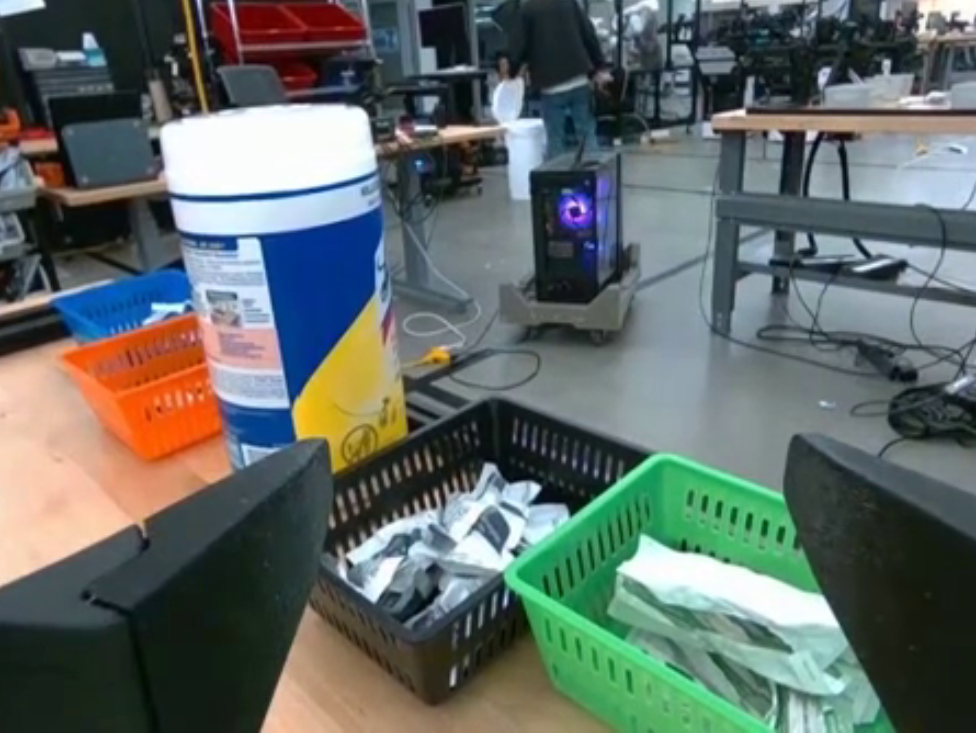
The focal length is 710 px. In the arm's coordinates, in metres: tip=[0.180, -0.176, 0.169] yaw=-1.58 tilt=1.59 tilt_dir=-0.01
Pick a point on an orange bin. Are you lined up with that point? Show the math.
Orange bin: pixel (161, 393)
Spot straight below the gripper: below the image
Error right in the image ~ -0.222 m
Error up in the image ~ 0.309 m
Image right, in the arm's axes = (cos(yaw), sin(yaw)) = (cos(-1.58), sin(-1.58)) = (-0.009, -1.000)
Image up, in the arm's axes = (-sin(yaw), cos(yaw)) = (1.000, -0.009)
Move = error right * image right + error up * image up = -0.222 * (-0.009, -1.000) + 0.309 * (1.000, -0.009) = (0.311, 0.219) m
Goal = tip + move = (0.180, -0.176) + (0.311, 0.219) = (0.491, 0.043) m
Distance to move = sqrt(0.311**2 + 0.219**2) = 0.380 m
Lined up (within 0.02 m)? 0.380 >= 0.02, so no
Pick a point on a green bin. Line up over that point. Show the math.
Green bin: pixel (707, 512)
Spot straight below the gripper: below the image
Error right in the image ~ 0.079 m
Error up in the image ~ 0.175 m
Image right, in the arm's axes = (cos(yaw), sin(yaw)) = (cos(-1.58), sin(-1.58)) = (-0.009, -1.000)
Image up, in the arm's axes = (-sin(yaw), cos(yaw)) = (1.000, -0.009)
Move = error right * image right + error up * image up = 0.079 * (-0.009, -1.000) + 0.175 * (1.000, -0.009) = (0.174, -0.081) m
Goal = tip + move = (0.180, -0.176) + (0.174, -0.081) = (0.354, -0.257) m
Distance to move = sqrt(0.174**2 + (-0.081)**2) = 0.192 m
Lined up before the move (within 0.02 m)? 0.192 >= 0.02, so no
